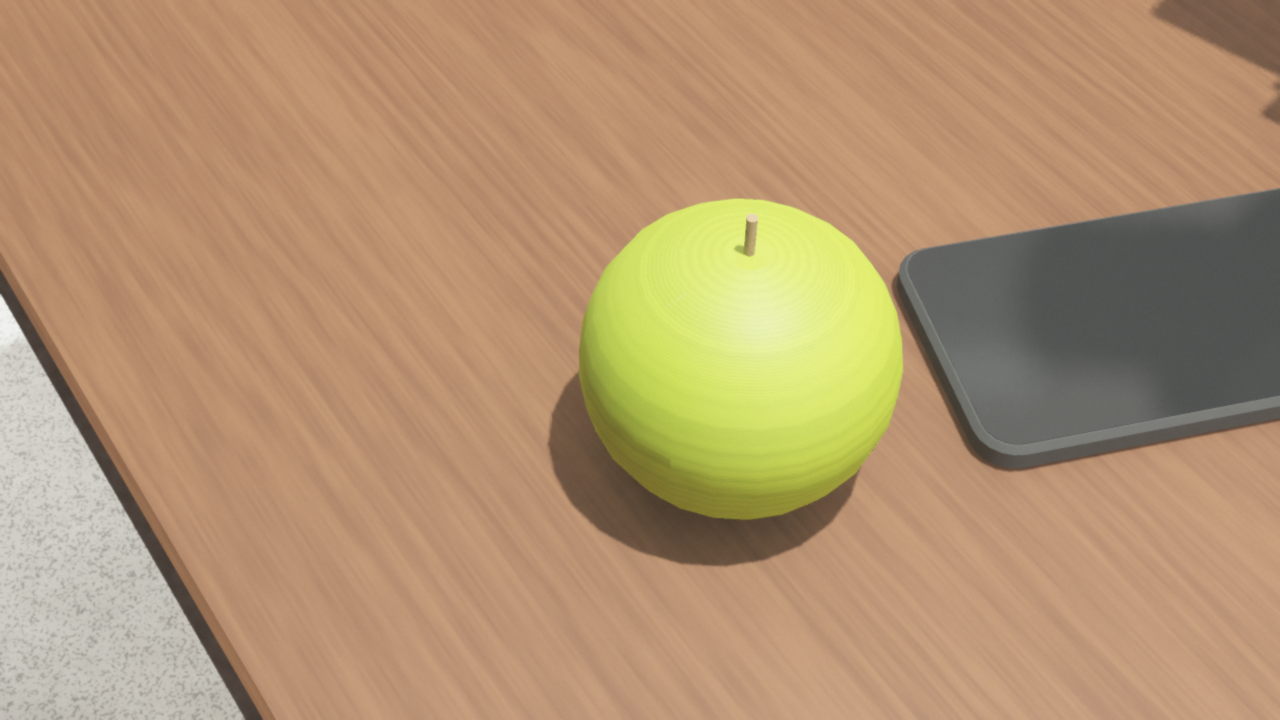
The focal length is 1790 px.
(1) does the camera sit more than 100 cm from the surface at (566, 411)
Yes or no?
Solution: no
(2) quick q: the surface at (148, 518) under 26 cm from the cam? Yes or no?
Solution: no
(3) Camera-wise, the surface at (849, 287) or the surface at (815, 208), which is closer?
Solution: the surface at (849, 287)
(4) delta depth the surface at (72, 266) vs the surface at (648, 481)?
Solution: around 7.4 cm
(5) Estimate depth: the surface at (331, 670).
Solution: around 38.7 cm
(6) Estimate how far the surface at (815, 208) lies from the surface at (148, 518) in the physical scene.
Solution: around 19.3 cm
(7) how far away is the surface at (849, 287) from the surface at (648, 481)
Solution: around 6.1 cm
